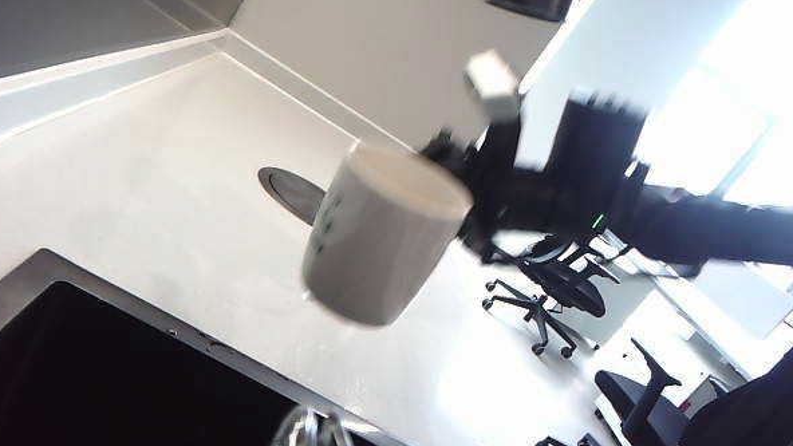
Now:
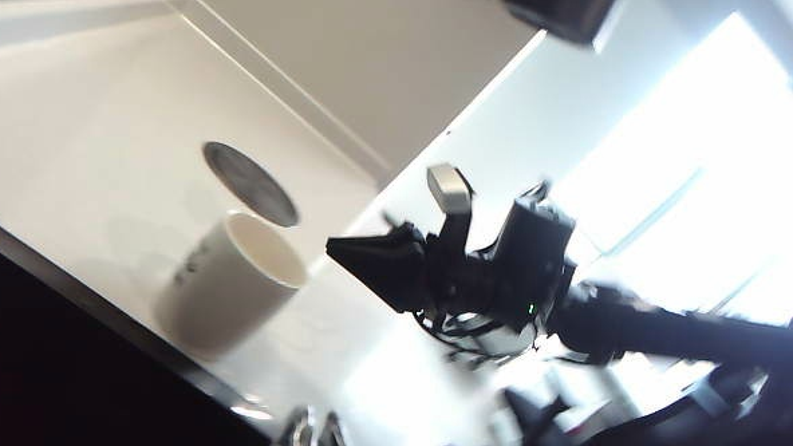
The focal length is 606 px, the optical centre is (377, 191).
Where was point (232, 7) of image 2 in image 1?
[269, 35]
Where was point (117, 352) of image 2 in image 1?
[205, 377]
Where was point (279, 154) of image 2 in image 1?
[333, 169]
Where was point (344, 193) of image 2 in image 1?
hidden
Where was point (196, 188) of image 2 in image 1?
[258, 213]
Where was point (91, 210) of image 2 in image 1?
[165, 249]
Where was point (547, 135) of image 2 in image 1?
hidden
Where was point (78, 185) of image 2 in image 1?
[150, 227]
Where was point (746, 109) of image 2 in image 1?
out of view
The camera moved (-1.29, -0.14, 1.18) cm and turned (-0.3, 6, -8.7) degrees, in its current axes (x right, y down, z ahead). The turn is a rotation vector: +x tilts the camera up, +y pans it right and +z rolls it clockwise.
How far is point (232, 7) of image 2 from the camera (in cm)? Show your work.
Match in image 1: (269, 35)
Lens distortion: small
Without the rotation = (269, 35) rotated by (0.3, -6, 8.7) degrees = (228, 8)
Disparity in x = 228 − 232 = -4 px, too small to triangulate
Depth by eye ≈ 129.0 cm
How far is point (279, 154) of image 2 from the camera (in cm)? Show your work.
Match in image 1: (333, 169)
Lens distortion: small
Without the rotation = (333, 169) rotated by (0.3, -6, 8.7) degrees = (273, 154)
Disparity in x = 273 − 279 = -6 px, too small to triangulate
Depth by eye ≈ 105.6 cm
